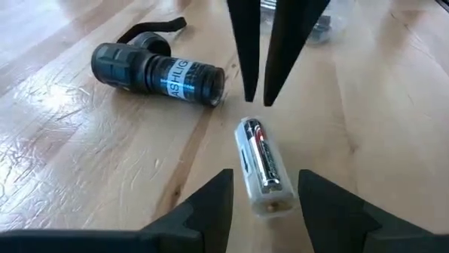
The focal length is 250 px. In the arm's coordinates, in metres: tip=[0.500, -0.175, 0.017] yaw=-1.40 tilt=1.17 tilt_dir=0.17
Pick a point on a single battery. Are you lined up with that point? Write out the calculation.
Single battery: at (264, 154)
Where the gripper would land if lowered vertically: (265, 180)
Offset right in the picture ≈ 0.000 m
Offset up in the picture ≈ 0.014 m
Picture right, in the arm's axes = (cos(yaw), sin(yaw)) = (cos(-1.40), sin(-1.40)) = (0.170, -0.985)
Picture up, in the arm's axes = (-sin(yaw), cos(yaw)) = (0.985, 0.170)
Move = offset right · picture right + offset up · picture up = 0.000 · (0.170, -0.985) + 0.014 · (0.985, 0.170) = (0.014, 0.002) m
New position = tip + move = (0.500, -0.175) + (0.014, 0.002) = (0.514, -0.173) m
Distance to move = √(0.014² + 0.002²) = 0.014 m
Lined up (within 0.02 m)? 0.014 < 0.02, so yes
